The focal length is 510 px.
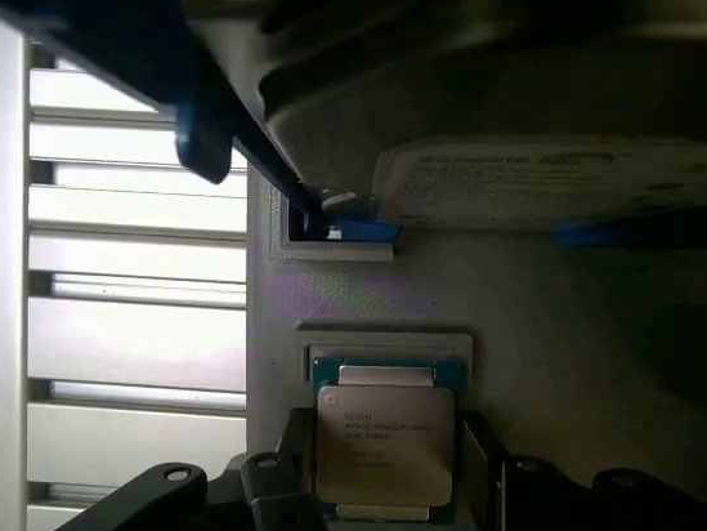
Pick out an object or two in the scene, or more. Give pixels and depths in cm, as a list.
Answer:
- cpu [385,446]: 14.0 cm

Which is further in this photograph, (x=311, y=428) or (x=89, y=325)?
(x=89, y=325)

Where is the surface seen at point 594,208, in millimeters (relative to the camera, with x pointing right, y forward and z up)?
(49, 104, 12)

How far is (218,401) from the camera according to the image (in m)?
0.181

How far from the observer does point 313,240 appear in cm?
14.9

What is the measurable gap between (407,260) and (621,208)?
3.03 inches

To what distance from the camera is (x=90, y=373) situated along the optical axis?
18.1 centimetres

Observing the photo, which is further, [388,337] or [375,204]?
[388,337]

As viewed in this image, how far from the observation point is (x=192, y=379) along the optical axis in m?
0.180

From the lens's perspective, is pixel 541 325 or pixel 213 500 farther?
pixel 541 325

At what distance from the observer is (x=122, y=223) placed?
178 millimetres

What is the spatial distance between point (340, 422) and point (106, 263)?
0.103 metres

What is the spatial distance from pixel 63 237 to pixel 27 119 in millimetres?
43

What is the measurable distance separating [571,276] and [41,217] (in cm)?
18.6

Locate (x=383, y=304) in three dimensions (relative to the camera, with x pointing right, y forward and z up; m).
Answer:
(0.010, 0.172, -0.013)

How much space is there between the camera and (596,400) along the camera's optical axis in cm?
17.3

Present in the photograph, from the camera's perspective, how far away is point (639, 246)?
156 millimetres

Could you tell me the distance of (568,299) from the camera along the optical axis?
0.561 feet
